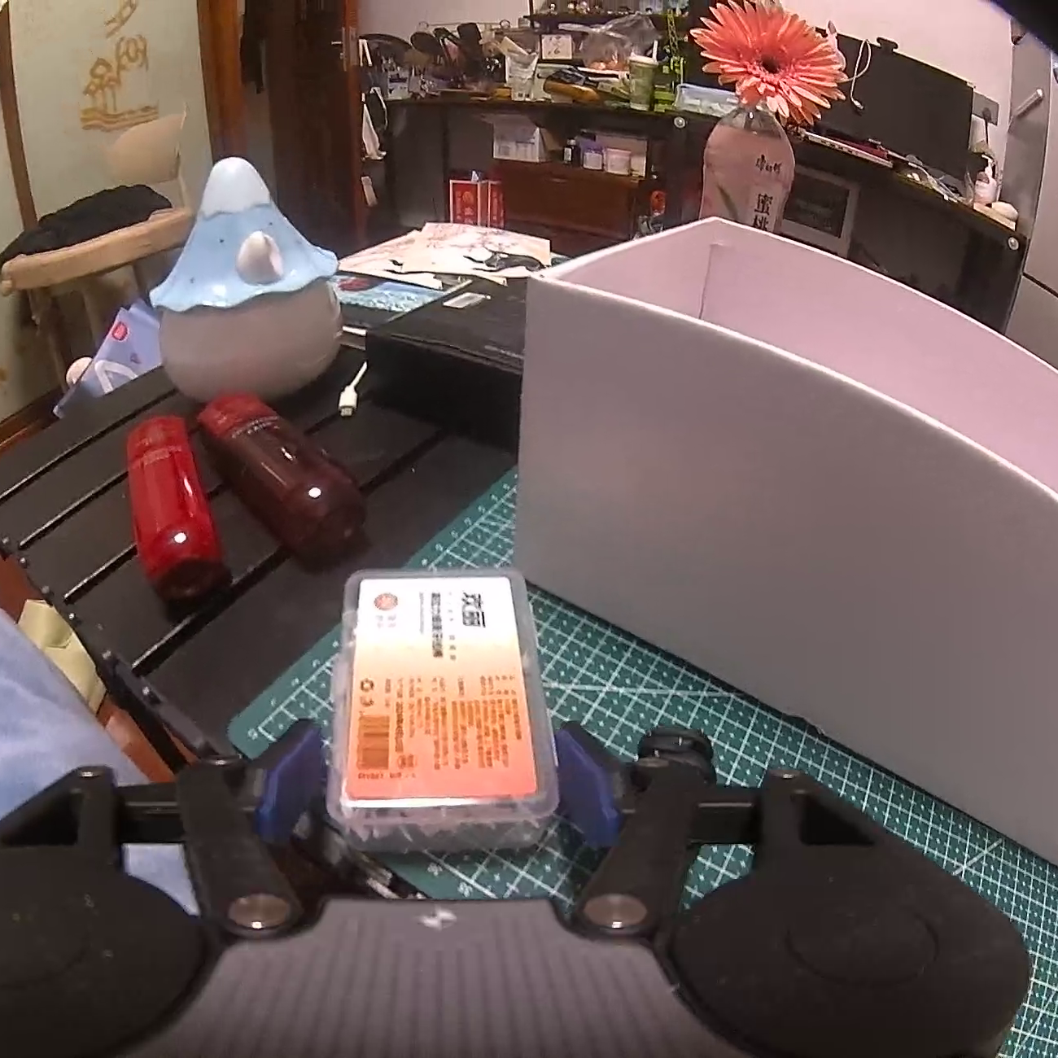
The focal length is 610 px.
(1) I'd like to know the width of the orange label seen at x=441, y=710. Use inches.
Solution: about 1.6 in
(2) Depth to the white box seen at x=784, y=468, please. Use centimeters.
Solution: about 13.4 cm
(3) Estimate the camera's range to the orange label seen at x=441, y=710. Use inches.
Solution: about 5.3 in
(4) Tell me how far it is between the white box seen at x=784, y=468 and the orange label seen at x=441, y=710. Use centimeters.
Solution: about 10.5 cm
